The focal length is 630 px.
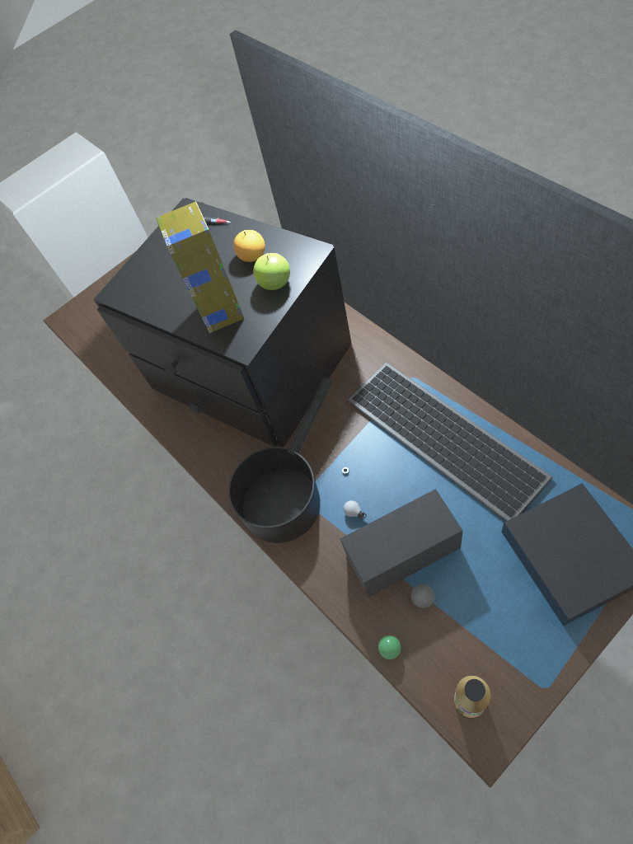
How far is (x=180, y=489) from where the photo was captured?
241.2cm

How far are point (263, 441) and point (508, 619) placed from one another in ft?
1.982

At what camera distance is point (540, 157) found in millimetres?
2990

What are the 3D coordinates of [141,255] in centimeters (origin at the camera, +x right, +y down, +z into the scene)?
(-35.6, -33.7, 128.9)

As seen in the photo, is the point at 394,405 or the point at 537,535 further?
the point at 394,405

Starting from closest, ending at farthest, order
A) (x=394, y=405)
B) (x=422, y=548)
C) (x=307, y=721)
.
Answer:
(x=422, y=548) < (x=394, y=405) < (x=307, y=721)

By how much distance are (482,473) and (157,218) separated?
2.500 feet

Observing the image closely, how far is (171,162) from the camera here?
11.178 ft

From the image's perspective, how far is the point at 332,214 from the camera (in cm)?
181.1

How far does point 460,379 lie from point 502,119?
1926mm

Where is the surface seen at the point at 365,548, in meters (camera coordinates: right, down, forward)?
(0.088, 0.226, 1.134)

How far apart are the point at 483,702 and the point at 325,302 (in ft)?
2.539

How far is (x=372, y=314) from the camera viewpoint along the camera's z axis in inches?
81.14

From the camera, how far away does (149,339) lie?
123.2 centimetres

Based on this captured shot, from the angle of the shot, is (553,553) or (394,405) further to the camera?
(394,405)

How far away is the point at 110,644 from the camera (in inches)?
84.99

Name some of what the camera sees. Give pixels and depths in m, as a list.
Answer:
- bottle (471,696): 0.939 m

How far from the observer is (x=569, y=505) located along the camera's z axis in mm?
1163
